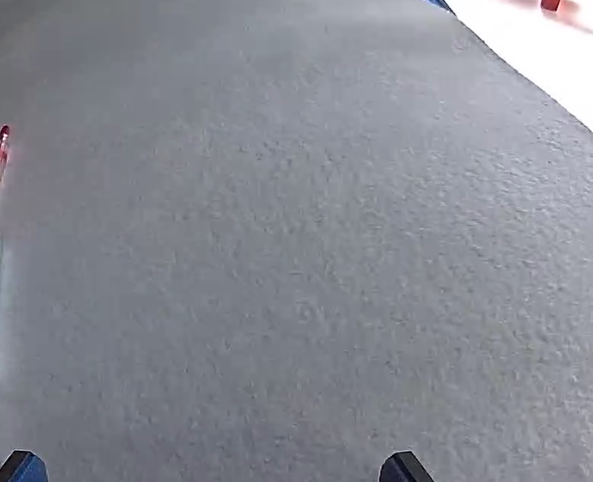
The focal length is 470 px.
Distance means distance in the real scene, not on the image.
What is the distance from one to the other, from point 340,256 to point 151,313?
6.9cm

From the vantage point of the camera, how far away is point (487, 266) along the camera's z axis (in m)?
0.154

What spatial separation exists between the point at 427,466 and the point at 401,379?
27 mm

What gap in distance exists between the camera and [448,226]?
16.5 centimetres

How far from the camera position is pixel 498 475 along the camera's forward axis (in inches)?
4.45

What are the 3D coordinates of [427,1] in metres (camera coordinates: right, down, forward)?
(0.090, -0.157, 0.272)

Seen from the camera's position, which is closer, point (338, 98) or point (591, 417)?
point (591, 417)

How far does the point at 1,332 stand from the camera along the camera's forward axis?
0.161m

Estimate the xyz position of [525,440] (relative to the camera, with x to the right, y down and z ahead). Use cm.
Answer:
(7.0, 5.4, 11.8)

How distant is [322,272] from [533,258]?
0.252ft

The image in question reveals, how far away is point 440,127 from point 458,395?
11.7cm

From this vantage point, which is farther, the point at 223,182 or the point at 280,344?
the point at 223,182

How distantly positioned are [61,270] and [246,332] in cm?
8.6

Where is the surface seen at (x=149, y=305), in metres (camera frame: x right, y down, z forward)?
(-0.052, 0.022, 0.160)

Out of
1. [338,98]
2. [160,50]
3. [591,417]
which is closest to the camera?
[591,417]

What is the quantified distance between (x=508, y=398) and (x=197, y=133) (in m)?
0.169

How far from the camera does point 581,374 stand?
12.7 cm

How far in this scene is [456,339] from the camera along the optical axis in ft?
0.457

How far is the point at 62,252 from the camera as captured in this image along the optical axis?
18.1 centimetres

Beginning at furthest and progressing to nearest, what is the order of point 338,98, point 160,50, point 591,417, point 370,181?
point 160,50
point 338,98
point 370,181
point 591,417

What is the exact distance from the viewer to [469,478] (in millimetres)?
114

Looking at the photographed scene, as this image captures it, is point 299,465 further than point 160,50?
No

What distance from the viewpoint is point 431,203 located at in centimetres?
17.2
